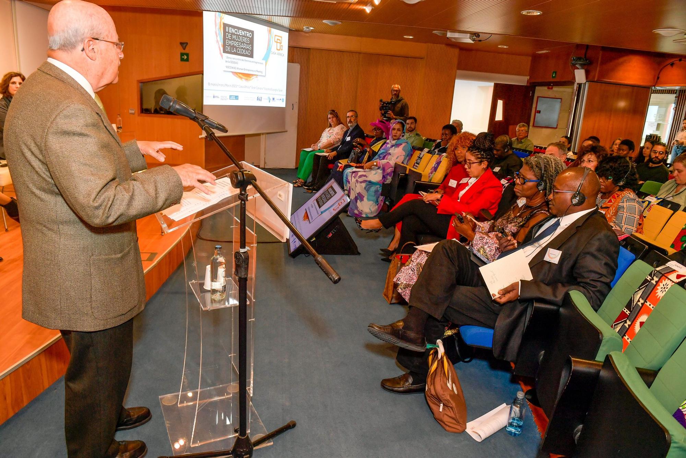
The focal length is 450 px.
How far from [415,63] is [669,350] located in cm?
960

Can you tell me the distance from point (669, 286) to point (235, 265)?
5.32 feet

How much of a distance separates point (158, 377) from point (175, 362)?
0.51 feet

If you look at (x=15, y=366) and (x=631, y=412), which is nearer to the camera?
(x=631, y=412)

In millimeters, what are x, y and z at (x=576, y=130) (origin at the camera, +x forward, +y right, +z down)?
(9258, 4812, -2033)

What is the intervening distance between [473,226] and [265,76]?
6083 mm

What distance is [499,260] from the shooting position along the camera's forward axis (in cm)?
235

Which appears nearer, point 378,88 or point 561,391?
point 561,391

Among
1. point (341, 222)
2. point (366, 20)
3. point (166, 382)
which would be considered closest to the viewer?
point (166, 382)

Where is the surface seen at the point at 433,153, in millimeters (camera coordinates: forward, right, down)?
(5926, 1193, -998)

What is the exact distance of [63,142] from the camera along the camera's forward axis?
1.22 meters

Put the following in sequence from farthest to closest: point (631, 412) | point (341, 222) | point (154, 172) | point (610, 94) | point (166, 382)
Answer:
point (610, 94), point (341, 222), point (166, 382), point (154, 172), point (631, 412)

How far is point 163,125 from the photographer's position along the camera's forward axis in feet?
24.9

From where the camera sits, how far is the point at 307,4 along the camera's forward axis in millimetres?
6051

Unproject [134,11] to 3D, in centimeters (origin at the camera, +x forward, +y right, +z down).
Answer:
(713, -330, -345)

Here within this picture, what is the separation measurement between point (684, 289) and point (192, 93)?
25.3ft

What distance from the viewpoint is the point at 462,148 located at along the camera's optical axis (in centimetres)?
412

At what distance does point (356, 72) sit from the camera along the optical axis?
10.0 metres

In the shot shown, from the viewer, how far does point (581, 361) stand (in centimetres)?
152

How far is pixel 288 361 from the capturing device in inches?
105

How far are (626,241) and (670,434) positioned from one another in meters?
1.47

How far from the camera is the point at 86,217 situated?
1.25 metres

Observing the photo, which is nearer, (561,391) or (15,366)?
(561,391)
